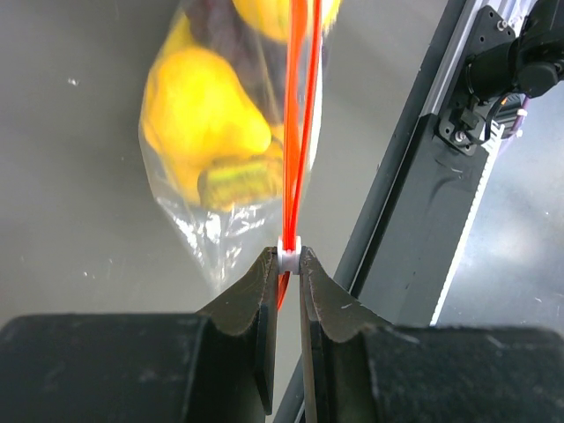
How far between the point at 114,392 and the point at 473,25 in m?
0.558

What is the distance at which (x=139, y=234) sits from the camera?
29.9 cm

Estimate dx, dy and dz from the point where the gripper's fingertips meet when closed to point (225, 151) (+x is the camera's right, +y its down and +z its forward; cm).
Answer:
(-4.3, -6.1, 8.8)

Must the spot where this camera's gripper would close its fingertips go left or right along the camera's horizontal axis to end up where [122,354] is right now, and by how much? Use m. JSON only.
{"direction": "left", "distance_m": 0.017}

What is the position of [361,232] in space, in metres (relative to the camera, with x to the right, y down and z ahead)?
(0.088, 0.024, 0.403)

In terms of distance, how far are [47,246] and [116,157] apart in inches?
3.52

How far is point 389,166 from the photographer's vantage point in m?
0.422

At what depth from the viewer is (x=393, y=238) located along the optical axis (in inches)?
16.19

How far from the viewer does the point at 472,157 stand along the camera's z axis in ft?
1.499

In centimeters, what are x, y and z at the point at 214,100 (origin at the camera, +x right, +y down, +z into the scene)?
(-4.7, -7.3, 22.3)

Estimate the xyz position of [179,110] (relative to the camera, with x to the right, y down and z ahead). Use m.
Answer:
(-0.069, -0.065, 0.220)

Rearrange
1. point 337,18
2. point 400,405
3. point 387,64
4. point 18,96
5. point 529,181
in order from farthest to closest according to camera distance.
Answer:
point 529,181, point 387,64, point 337,18, point 18,96, point 400,405

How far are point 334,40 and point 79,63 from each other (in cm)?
24.9

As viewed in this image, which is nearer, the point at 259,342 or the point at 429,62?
the point at 259,342

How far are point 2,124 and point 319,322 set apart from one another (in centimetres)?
30.2

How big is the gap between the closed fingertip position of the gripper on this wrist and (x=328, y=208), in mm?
233

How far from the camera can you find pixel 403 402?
29 millimetres

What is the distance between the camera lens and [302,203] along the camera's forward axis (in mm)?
364

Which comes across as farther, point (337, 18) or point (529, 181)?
point (529, 181)

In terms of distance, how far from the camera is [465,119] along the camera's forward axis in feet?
1.420

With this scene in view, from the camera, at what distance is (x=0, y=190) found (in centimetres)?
25.8

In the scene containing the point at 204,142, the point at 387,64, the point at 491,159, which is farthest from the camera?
the point at 491,159

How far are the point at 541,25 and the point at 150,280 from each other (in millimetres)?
445

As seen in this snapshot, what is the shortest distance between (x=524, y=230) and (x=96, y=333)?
610 millimetres

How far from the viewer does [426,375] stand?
0.101 ft

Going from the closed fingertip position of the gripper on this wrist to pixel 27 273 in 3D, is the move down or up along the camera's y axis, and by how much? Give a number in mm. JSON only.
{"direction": "down", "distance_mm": 29}

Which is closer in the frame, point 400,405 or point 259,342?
point 400,405
